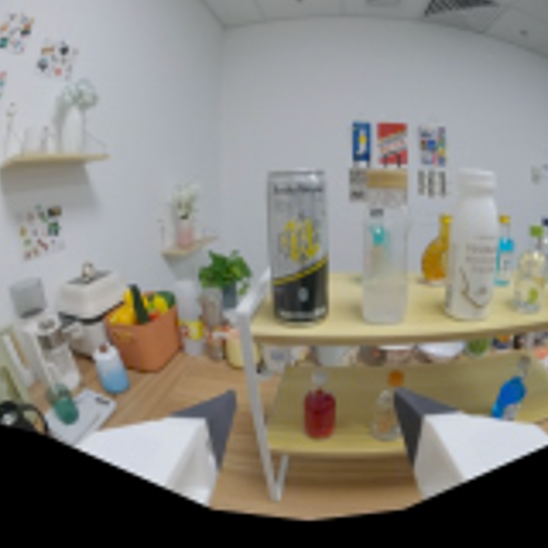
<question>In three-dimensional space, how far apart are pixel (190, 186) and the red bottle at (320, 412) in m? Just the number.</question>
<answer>1.3</answer>
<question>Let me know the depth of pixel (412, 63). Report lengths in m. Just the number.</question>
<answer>1.6</answer>
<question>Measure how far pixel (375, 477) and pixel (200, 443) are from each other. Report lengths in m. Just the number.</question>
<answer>0.5</answer>
